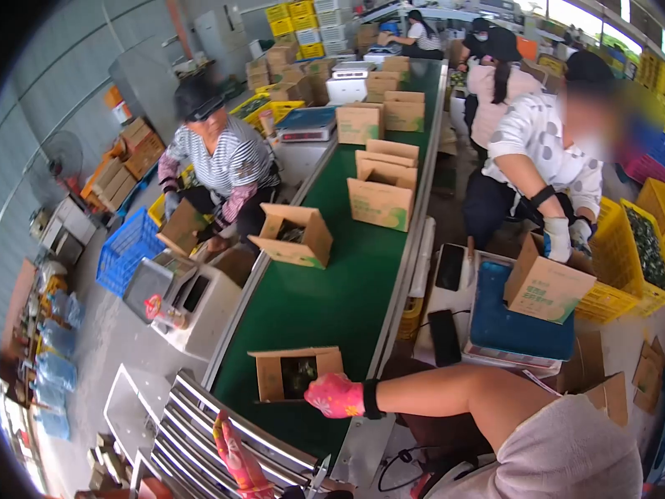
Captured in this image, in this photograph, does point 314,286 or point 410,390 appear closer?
point 410,390

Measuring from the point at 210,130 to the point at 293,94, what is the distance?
5.184 feet

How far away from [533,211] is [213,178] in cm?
115.8

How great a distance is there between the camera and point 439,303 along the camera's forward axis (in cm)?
72.8

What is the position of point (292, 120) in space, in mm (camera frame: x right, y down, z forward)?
(-260, -803, 1443)

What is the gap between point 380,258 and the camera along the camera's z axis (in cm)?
91.7

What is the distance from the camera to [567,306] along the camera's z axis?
424 mm

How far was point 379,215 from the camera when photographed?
781mm

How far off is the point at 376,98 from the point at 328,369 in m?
1.543

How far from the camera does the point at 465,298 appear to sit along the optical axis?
27.89 inches

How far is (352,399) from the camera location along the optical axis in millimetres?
352

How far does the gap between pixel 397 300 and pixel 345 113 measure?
0.841 m

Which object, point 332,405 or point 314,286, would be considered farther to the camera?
point 314,286

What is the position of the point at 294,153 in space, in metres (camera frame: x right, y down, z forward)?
(-0.246, -0.608, 1.529)

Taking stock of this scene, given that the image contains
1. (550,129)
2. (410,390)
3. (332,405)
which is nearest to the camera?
(410,390)

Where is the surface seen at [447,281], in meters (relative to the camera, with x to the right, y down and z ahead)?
(0.575, 0.160, 1.181)

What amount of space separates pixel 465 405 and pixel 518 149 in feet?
1.865

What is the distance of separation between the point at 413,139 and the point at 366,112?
0.356m

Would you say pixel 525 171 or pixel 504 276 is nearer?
pixel 525 171

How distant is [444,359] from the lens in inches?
24.19

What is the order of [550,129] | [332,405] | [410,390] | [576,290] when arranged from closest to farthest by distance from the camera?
[410,390]
[332,405]
[576,290]
[550,129]

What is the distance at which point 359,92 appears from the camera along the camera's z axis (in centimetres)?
220.3

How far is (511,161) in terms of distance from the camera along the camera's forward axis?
47.0cm
